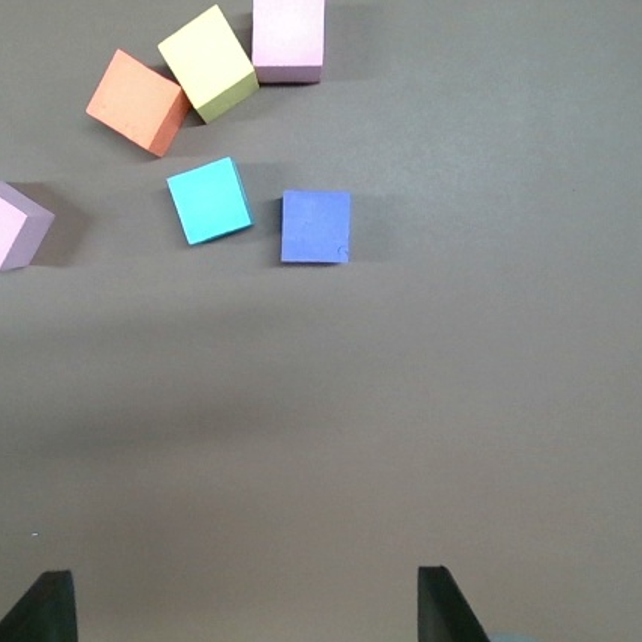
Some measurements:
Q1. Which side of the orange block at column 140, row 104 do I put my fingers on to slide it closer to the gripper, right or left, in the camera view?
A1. left

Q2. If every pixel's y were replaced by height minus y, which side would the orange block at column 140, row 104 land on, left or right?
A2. left

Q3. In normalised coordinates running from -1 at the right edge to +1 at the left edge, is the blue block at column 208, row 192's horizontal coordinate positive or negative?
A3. positive

